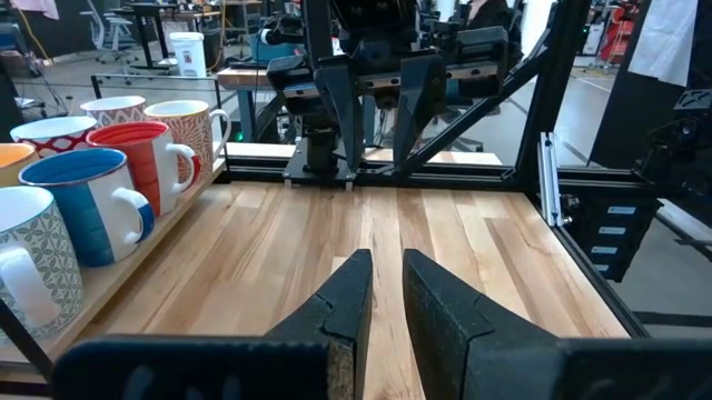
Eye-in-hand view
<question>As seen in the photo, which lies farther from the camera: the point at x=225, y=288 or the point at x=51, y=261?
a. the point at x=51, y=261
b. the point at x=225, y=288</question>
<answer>b</answer>
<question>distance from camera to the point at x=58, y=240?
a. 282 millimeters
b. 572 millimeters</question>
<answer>a</answer>
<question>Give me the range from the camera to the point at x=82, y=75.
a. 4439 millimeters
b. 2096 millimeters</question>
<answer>a</answer>
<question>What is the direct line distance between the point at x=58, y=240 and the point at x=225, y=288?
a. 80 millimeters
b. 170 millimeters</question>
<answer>b</answer>
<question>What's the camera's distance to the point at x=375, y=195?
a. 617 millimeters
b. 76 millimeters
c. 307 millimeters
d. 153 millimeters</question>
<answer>a</answer>
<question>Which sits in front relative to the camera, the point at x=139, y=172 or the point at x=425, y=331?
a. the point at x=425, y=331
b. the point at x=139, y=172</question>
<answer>a</answer>
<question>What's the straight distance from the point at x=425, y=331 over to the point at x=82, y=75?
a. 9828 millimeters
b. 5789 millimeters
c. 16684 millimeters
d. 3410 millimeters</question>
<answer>b</answer>
